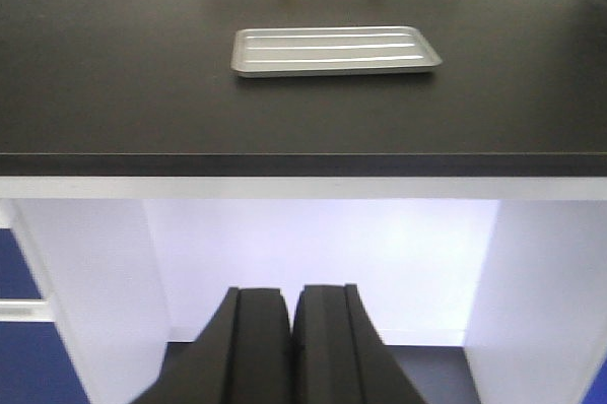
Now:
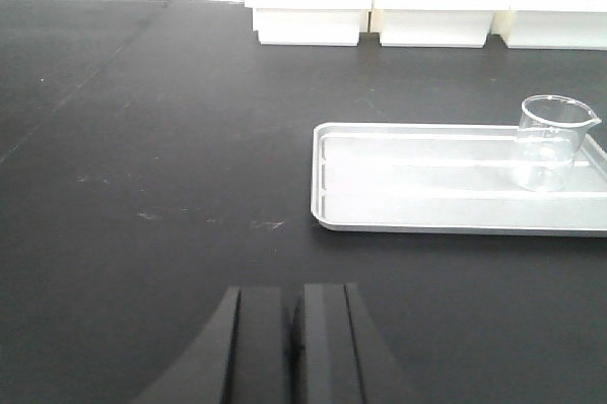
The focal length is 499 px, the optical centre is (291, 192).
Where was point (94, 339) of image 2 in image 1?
[105, 121]
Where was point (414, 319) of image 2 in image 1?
[289, 108]
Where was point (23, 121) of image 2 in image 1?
[33, 37]
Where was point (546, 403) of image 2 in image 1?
[351, 130]
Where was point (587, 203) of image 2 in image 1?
[405, 61]
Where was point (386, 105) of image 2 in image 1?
[292, 22]
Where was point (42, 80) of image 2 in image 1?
[40, 17]
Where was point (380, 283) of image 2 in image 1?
[272, 97]
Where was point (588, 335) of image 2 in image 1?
[382, 109]
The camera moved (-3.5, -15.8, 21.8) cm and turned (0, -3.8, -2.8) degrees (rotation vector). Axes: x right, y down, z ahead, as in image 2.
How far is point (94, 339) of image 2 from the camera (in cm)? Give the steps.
Match in image 1: (105, 121)
Lens distortion: small
With the camera's turn undone = (105, 121) rotated by (0, 3.8, 2.8) degrees = (145, 115)
Parallax in y = 115 − 339 = -224 px
Pixels from centre = 115 − 192 = -77 px
Depth = (focal length × move down − pixels from centre × move ahead) ÷ parallax = (499 × (-15.8) − (-77) × 21.8) ÷ (-224) = (-7884.2 − (-1678.6)) ÷ (-224) = -6205.6 ÷ (-224) = 27.7 cm
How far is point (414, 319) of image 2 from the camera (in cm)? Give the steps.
Match in image 1: (289, 108)
Lens distortion: small
With the camera's turn undone = (289, 108) rotated by (0, 3.8, 2.8) degrees = (326, 109)
Parallax in y = 109 − 319 = -210 px
Pixels from centre = 109 − 192 = -83 px
Depth = (focal length × move down − pixels from centre × move ahead) ÷ parallax = (499 × (-15.8) − (-83) × 21.8) ÷ (-210) = (-7884.2 − (-1809.4)) ÷ (-210) = -6074.8 ÷ (-210) = 28.9 cm
